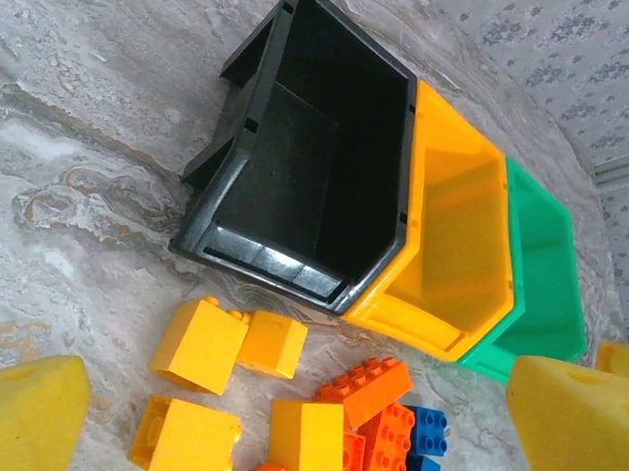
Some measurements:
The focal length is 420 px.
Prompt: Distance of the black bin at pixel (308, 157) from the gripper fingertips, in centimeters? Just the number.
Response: 25.5

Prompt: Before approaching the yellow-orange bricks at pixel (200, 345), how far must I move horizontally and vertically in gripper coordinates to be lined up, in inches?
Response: left 1.9, down 2.9

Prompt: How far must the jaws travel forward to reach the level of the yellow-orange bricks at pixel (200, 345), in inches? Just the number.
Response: 3.7

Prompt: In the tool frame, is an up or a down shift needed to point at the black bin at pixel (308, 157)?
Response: down

